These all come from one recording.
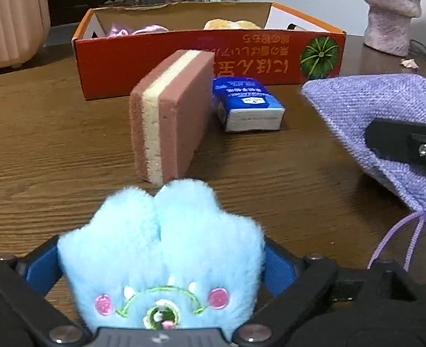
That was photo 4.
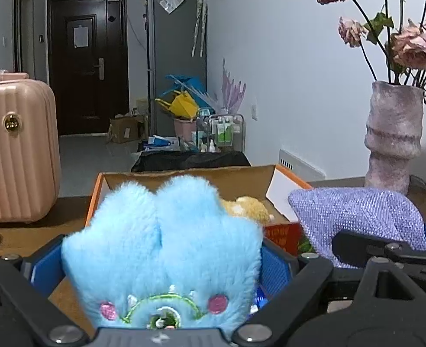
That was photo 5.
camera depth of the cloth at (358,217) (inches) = 7.2
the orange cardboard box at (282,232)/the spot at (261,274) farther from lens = orange cardboard box at (282,232)
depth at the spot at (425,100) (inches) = 22.3
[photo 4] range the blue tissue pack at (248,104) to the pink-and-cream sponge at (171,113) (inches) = 4.1
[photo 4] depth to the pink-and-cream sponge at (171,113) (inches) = 7.4
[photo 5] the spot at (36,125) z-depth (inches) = 16.9
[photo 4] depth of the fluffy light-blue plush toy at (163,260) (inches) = 4.8
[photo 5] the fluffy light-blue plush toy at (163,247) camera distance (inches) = 4.9
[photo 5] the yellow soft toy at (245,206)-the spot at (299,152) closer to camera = yellow soft toy at (245,206)
